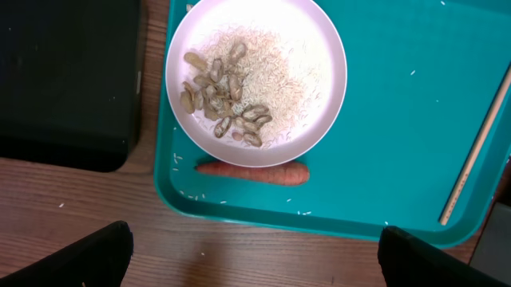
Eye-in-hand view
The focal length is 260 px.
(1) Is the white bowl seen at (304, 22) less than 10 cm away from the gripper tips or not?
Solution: Nope.
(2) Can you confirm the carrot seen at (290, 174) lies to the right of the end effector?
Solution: Yep.
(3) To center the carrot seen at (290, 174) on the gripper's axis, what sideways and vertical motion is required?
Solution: Right 38 mm, down 85 mm.
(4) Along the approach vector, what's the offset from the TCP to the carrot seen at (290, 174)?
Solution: About 174 mm.
